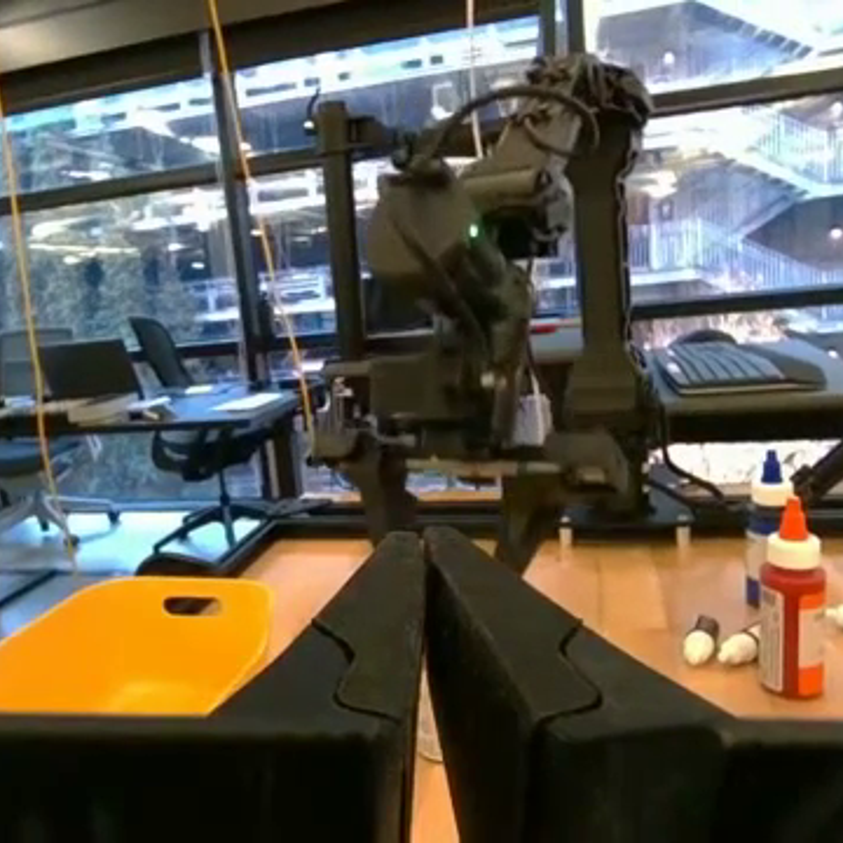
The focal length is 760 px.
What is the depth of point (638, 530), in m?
0.722
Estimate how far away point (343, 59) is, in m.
3.168
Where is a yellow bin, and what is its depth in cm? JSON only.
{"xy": [111, 656], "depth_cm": 51.0}
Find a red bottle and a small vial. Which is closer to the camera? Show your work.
Red bottle: at (794, 581), depth ~ 43.4 cm
Small vial: at (701, 642), depth ~ 49.9 cm
Depths: 43.4 < 49.9
Closer: red bottle
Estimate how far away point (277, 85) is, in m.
3.249
